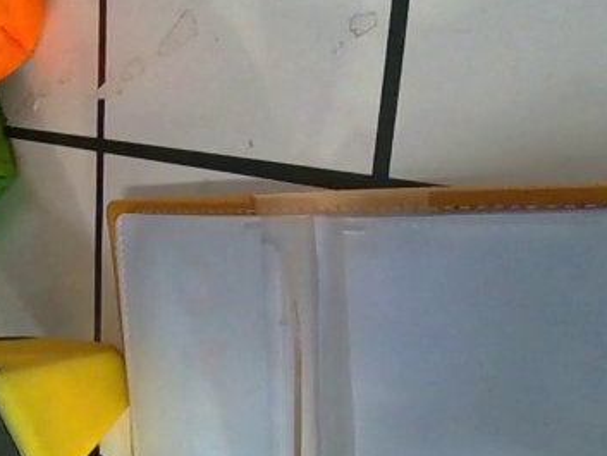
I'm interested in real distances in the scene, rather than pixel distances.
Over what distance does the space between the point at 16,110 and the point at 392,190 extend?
0.157 metres

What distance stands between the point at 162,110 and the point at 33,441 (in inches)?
3.50

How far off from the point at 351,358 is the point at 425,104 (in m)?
0.049

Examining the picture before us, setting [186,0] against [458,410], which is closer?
[458,410]

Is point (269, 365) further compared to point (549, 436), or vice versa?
point (269, 365)

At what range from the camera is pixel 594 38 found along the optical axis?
4.18 inches

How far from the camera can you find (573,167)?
0.109m

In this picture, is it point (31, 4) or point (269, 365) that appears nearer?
point (269, 365)

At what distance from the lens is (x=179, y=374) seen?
16.5 cm

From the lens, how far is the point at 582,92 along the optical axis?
107 mm

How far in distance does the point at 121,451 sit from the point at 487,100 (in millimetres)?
151

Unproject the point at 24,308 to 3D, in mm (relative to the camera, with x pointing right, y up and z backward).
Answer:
(-100, -29, -239)

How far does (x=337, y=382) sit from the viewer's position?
0.133 m

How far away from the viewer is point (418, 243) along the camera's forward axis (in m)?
0.120

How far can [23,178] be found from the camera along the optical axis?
23.2 cm

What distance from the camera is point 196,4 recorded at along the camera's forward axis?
166 mm

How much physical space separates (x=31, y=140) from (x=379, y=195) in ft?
0.470

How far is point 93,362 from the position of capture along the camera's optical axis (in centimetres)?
17.8

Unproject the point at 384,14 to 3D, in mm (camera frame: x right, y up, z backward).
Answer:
(15, 39, -131)

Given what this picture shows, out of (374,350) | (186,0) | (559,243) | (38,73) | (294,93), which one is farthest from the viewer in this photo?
(38,73)

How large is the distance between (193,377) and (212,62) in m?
0.075

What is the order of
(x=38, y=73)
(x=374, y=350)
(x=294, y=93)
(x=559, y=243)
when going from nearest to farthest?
(x=559, y=243), (x=374, y=350), (x=294, y=93), (x=38, y=73)

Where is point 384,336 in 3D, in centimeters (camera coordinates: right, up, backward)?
(1.5, -2.0, -12.5)
